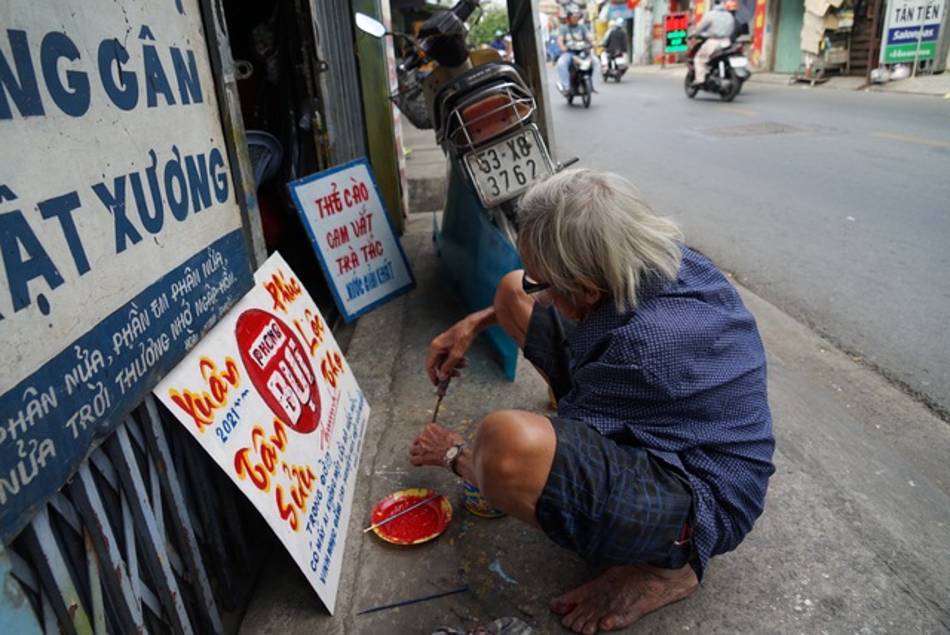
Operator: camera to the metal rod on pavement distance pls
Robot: 1.63 meters
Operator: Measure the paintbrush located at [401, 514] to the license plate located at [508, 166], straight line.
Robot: 1.05 meters
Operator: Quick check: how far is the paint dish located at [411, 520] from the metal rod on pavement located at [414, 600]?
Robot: 0.21 meters
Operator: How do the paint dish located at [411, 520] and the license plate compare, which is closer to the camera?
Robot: the paint dish
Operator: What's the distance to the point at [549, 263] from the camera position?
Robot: 1.54 meters
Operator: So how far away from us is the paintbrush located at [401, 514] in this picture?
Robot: 1.81 meters
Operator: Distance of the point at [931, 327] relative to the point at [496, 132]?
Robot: 1.35 meters
